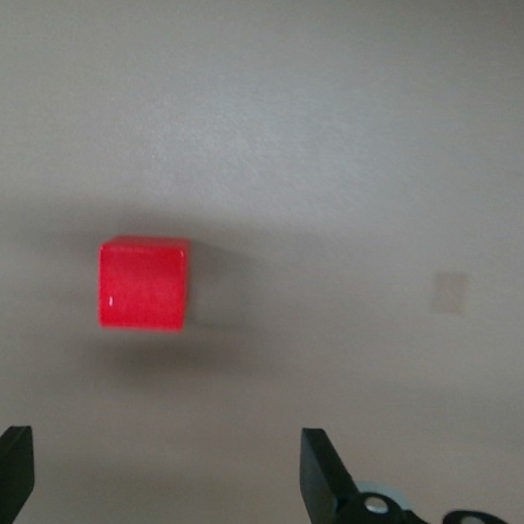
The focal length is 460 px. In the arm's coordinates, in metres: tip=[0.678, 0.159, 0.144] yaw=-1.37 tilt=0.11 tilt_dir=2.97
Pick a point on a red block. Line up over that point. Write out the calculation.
Red block: pixel (142, 267)
Spot straight below the gripper: (191, 313)
Offset right in the image ≈ -0.025 m
Offset up in the image ≈ 0.042 m
Image right, in the arm's axes = (cos(yaw), sin(yaw)) = (cos(-1.37), sin(-1.37)) = (0.199, -0.980)
Image up, in the arm's axes = (-sin(yaw), cos(yaw)) = (0.980, 0.199)
Move = offset right * image right + offset up * image up = -0.025 * (0.199, -0.980) + 0.042 * (0.980, 0.199) = (0.036, 0.033) m
Target = tip + move = (0.678, 0.159) + (0.036, 0.033) = (0.714, 0.192) m
Length of the move = sqrt(0.036^2 + 0.033^2) = 0.049 m
Lined up before moving (within 0.02 m)? 0.049 >= 0.02, so no
